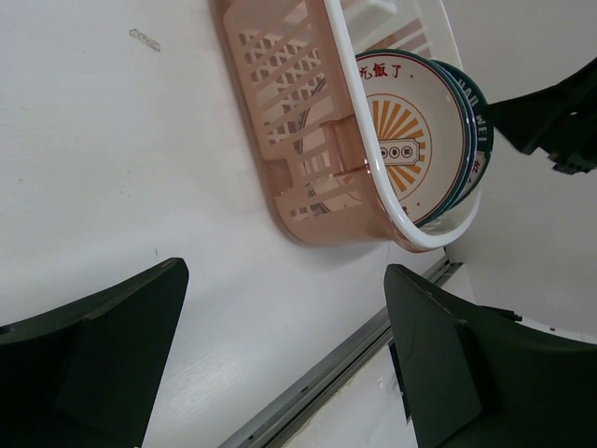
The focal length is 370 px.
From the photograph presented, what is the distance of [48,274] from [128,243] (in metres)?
0.06

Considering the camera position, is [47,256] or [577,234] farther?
[577,234]

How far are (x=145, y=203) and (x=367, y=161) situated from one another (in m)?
0.20

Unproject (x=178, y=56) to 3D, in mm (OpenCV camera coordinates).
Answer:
(-123, -175, 373)

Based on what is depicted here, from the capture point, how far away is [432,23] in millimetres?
525

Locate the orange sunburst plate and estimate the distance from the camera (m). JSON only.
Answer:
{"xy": [409, 140], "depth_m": 0.390}

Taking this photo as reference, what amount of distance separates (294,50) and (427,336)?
0.31 m

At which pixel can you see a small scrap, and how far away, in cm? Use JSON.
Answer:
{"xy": [144, 38], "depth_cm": 34.8}

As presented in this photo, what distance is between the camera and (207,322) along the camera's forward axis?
344 millimetres

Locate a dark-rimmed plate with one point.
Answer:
(478, 117)

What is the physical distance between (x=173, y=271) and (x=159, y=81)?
11.02 inches

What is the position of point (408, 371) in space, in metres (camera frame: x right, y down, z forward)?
(0.035, 0.046, 0.117)

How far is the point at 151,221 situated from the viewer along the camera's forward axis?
0.32 metres

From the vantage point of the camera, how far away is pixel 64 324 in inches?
3.18

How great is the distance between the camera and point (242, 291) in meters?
0.38

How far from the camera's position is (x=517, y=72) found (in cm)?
68.0

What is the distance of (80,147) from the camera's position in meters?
0.29

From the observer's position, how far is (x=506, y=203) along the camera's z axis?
2.437 ft

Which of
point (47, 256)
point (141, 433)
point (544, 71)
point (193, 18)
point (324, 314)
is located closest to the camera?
point (141, 433)

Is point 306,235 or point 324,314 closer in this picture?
point 306,235
